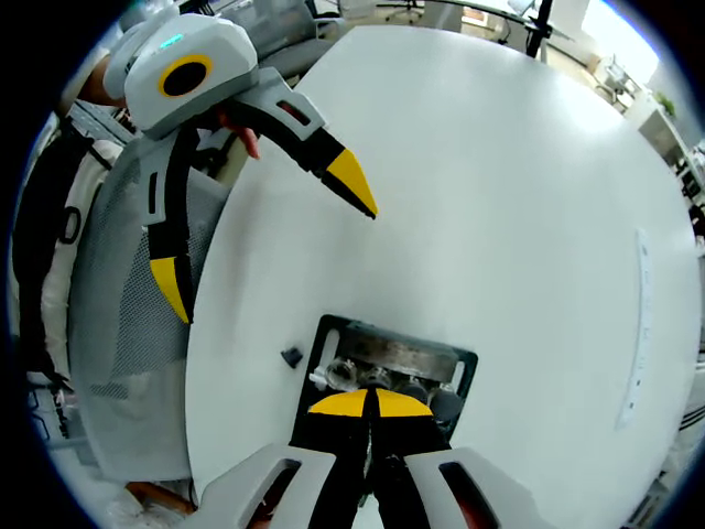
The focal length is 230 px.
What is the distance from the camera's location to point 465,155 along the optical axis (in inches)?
8.46

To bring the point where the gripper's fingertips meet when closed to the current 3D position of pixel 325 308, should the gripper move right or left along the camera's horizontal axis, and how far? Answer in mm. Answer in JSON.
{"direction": "left", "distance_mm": 37}

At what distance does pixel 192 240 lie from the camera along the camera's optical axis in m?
0.227

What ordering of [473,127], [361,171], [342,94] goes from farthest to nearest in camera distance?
1. [342,94]
2. [473,127]
3. [361,171]

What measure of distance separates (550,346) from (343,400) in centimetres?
20.8

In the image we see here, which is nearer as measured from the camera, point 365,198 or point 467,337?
point 365,198

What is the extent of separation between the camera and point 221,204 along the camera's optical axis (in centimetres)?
24.8

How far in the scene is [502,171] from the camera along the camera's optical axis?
20.7cm

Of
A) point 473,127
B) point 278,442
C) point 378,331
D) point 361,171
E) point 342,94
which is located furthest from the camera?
point 342,94

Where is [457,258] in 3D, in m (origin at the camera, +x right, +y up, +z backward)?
(0.085, 0.018, -0.197)

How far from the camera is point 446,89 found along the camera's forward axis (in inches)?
9.43

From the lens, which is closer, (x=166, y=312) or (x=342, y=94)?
(x=166, y=312)

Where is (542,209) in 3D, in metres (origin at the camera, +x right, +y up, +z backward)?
(0.197, 0.076, -0.193)

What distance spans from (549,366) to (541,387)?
0.87 inches

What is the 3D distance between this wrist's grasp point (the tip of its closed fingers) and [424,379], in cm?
4.1

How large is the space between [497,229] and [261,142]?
0.305 metres

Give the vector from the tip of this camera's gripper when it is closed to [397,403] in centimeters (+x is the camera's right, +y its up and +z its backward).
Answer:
(1.1, 0.8, 3.5)

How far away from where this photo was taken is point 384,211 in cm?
21.4

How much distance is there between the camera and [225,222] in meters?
0.237

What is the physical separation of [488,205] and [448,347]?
0.469 feet

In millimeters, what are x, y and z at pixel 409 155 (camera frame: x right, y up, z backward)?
(50, 132, -222)

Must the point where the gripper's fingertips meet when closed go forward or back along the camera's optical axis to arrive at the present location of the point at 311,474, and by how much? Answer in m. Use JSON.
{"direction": "back", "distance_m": 0.082}

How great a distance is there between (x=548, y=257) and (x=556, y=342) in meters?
0.087

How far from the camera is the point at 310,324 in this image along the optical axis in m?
0.203

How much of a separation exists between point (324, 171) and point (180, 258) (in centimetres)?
11.1

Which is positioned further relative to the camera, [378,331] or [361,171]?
[378,331]

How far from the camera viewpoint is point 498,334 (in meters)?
0.180
